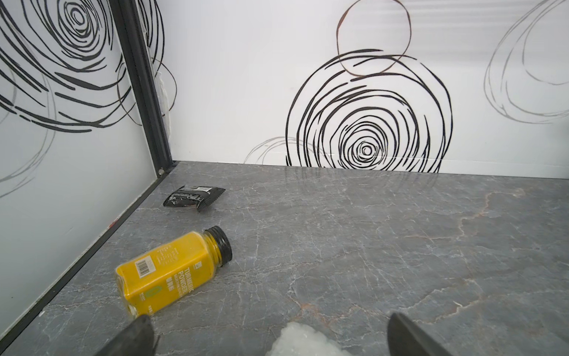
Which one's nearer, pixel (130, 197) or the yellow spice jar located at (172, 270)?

the yellow spice jar located at (172, 270)

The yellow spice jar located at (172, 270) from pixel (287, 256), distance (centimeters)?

approximately 12.6cm

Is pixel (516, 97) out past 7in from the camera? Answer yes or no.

yes

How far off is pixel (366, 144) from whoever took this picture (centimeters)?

approximately 48.4cm

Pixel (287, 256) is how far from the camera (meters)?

approximately 0.289m

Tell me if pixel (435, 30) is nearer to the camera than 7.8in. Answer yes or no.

no

